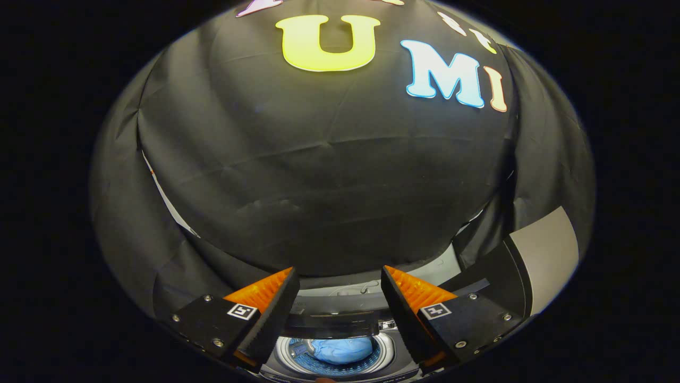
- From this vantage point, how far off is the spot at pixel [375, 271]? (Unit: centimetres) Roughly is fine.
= 103
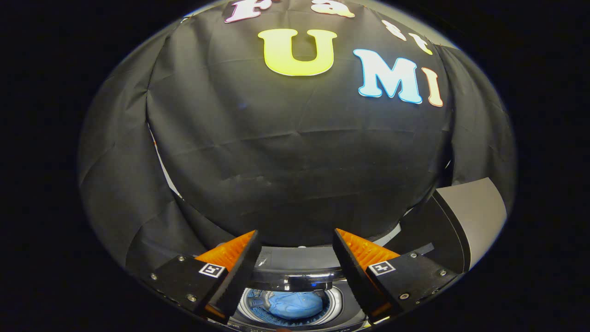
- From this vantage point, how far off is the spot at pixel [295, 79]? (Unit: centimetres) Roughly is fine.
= 48
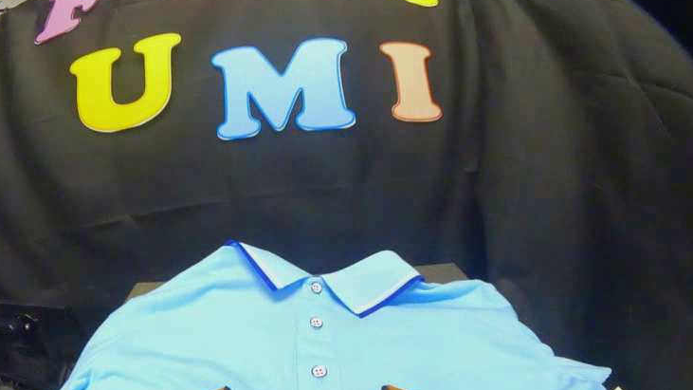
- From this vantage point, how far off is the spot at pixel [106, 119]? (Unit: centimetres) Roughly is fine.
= 65
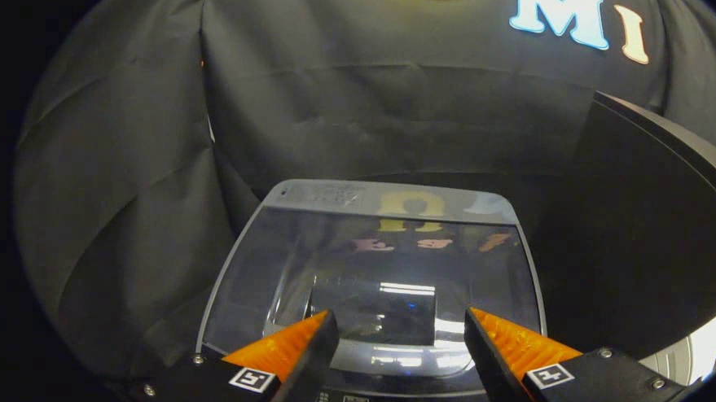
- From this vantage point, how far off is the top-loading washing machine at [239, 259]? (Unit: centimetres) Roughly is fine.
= 30
